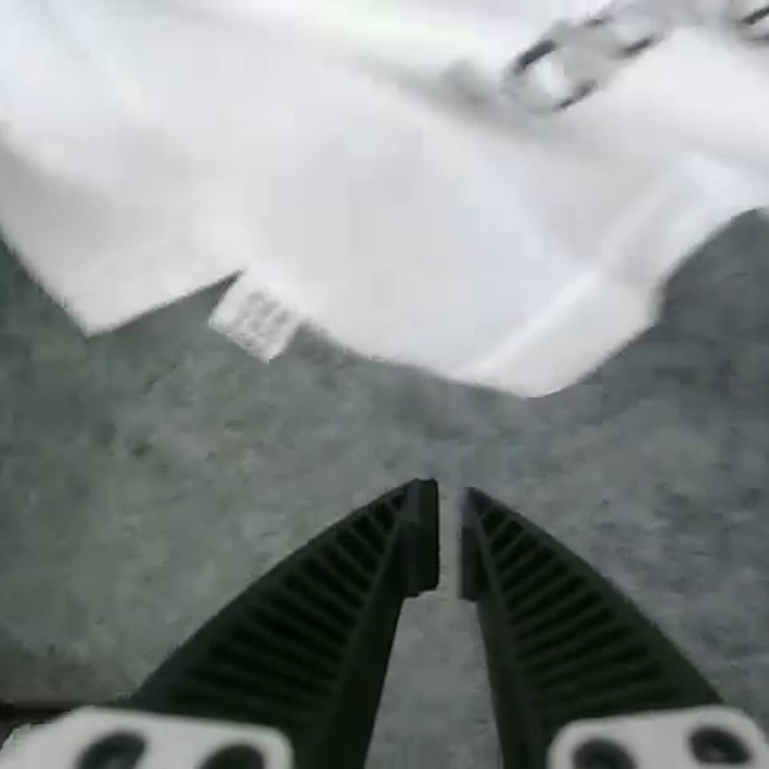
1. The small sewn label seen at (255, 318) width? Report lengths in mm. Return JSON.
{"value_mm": 19}
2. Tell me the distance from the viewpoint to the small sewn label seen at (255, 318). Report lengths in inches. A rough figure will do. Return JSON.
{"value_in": 7}
